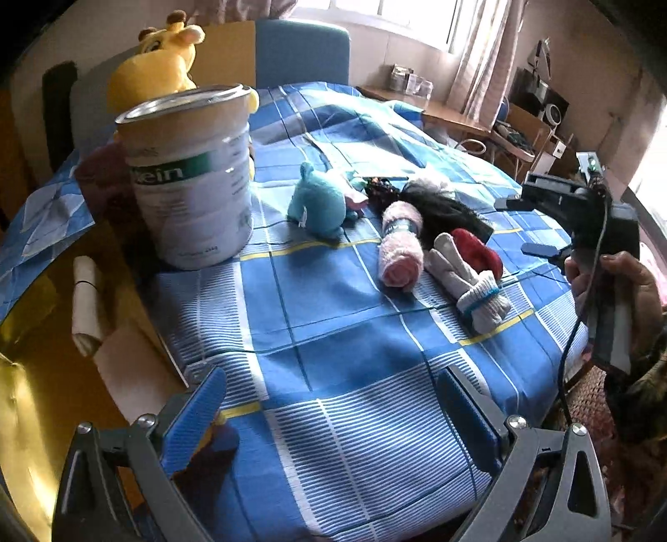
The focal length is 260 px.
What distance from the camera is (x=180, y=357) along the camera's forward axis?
18.0 cm

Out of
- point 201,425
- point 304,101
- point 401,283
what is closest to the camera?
point 201,425

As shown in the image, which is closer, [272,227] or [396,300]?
[396,300]

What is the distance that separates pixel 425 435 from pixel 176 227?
272mm

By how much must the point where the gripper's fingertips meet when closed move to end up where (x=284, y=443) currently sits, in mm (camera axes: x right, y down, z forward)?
(-32, 72, 24)

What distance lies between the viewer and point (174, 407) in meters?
0.07

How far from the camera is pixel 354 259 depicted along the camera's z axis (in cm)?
27.6

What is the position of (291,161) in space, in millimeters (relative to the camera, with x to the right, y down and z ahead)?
(-68, -226, 401)

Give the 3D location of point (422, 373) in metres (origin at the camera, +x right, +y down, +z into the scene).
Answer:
(0.075, 0.067, 0.194)

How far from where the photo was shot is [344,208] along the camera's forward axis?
274mm

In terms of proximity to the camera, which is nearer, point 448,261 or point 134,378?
point 134,378

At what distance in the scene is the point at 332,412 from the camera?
0.17 m

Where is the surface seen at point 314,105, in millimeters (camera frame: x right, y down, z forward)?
(-42, -467, 521)

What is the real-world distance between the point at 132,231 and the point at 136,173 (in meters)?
0.13

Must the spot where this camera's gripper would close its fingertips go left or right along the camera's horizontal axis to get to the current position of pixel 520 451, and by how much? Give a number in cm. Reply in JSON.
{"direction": "right", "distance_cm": 5.4}

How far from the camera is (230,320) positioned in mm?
208

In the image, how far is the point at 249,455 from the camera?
146mm

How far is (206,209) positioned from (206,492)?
22.6cm

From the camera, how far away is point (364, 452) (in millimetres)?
154

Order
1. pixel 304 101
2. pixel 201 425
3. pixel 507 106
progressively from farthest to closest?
pixel 507 106
pixel 304 101
pixel 201 425

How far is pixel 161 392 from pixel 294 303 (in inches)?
5.46

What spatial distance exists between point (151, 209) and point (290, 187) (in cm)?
21.2

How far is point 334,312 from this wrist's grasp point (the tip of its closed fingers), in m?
0.10

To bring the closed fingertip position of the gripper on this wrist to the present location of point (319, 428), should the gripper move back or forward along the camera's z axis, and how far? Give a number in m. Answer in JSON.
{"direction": "forward", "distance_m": 0.032}

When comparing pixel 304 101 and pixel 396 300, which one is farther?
pixel 304 101

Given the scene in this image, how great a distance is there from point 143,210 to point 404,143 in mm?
526

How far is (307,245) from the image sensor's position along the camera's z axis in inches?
10.91
